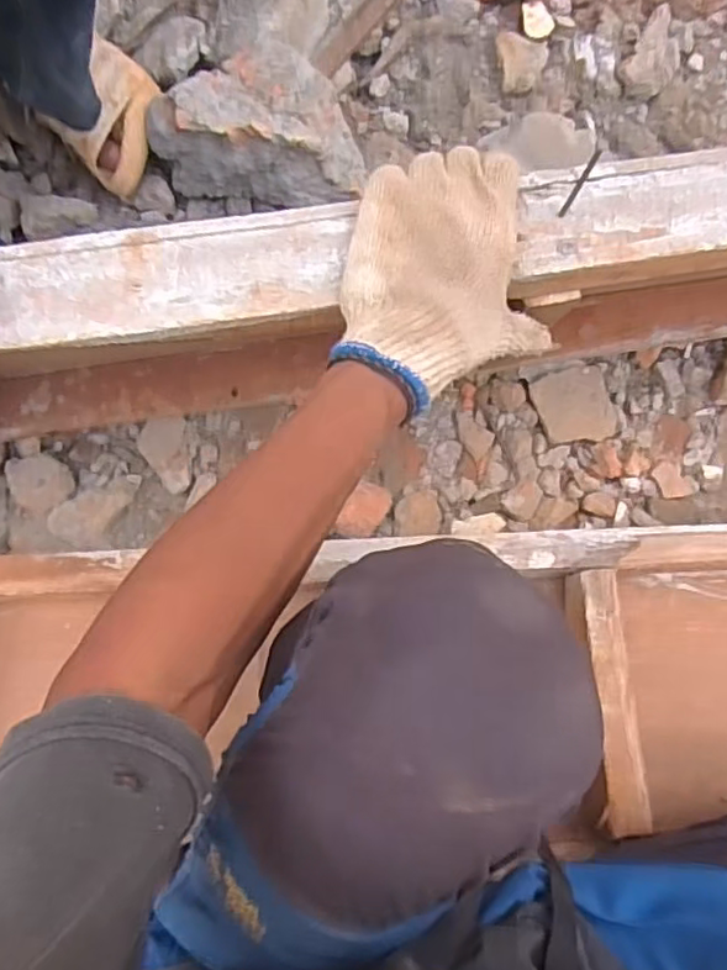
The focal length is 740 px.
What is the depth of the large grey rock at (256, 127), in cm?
76.5
